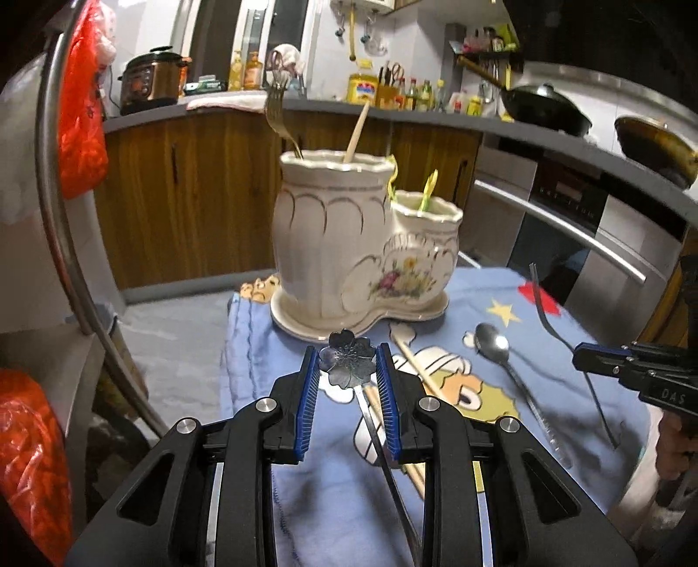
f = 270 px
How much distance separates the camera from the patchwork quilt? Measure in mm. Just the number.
No patchwork quilt in view.
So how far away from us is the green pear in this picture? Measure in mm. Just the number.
No green pear in this image.
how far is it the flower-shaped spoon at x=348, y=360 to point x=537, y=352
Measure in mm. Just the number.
254
